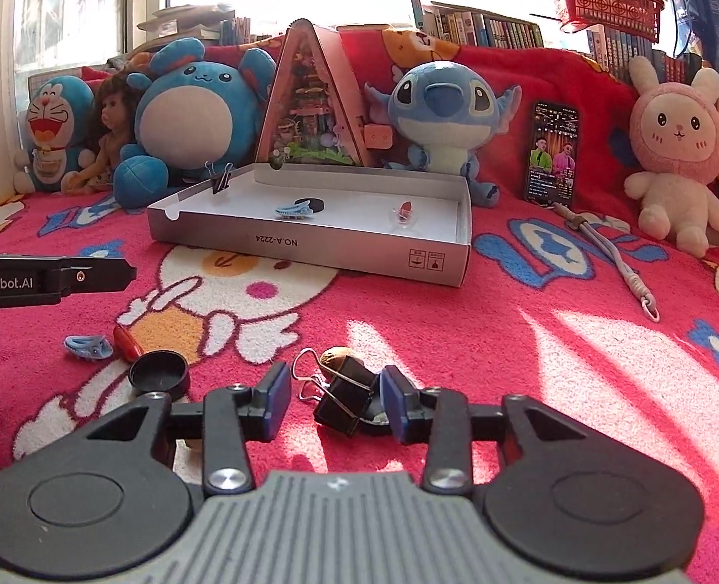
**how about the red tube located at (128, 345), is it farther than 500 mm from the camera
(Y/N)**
N

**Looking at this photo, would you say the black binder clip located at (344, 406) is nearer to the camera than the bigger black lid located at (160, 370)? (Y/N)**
Y

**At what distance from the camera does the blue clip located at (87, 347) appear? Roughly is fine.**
~179 mm

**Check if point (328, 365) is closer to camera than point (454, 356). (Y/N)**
Y

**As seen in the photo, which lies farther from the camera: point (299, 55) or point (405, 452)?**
Point (299, 55)

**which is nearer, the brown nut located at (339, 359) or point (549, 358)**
The brown nut located at (339, 359)

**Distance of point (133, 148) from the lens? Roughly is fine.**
~465 mm

